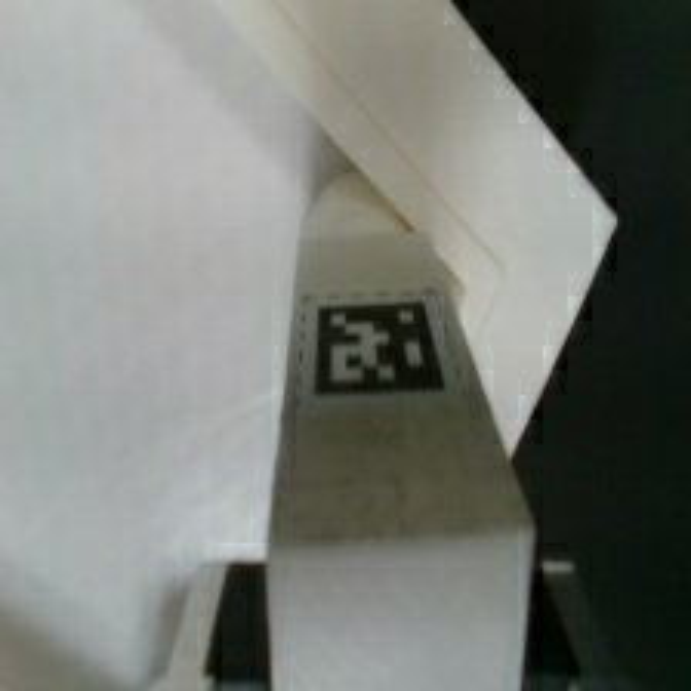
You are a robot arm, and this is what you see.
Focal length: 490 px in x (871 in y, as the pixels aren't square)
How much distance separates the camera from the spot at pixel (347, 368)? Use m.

0.074 metres

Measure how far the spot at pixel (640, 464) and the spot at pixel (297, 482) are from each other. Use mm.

154 millimetres

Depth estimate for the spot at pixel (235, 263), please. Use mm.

141 millimetres

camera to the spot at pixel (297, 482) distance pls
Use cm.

6.0 centimetres

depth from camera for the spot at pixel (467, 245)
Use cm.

11.8 centimetres

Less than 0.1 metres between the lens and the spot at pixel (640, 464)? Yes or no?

no

